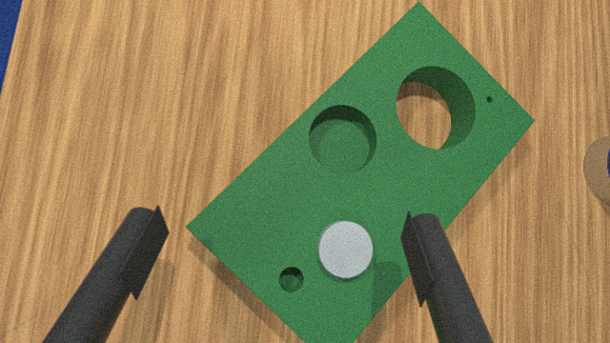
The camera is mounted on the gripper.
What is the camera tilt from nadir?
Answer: ~11 degrees
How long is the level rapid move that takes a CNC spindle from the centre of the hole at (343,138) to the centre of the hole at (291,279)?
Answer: ~0.08 meters
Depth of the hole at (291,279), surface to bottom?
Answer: ~0.01 meters
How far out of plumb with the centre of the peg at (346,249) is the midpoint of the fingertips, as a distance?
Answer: ~0.04 meters
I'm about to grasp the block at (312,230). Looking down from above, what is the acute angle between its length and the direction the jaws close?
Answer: ~47 degrees
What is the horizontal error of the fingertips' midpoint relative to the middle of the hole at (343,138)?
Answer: ~0.05 meters
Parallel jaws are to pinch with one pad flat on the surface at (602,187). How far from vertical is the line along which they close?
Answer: ~90 degrees
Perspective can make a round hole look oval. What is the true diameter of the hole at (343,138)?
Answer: ~0.04 meters
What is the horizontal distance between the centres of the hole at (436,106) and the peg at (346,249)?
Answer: ~0.10 meters
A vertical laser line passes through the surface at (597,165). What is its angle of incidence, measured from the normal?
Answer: ~90 degrees
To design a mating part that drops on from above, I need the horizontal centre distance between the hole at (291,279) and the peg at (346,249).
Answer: ~0.03 meters
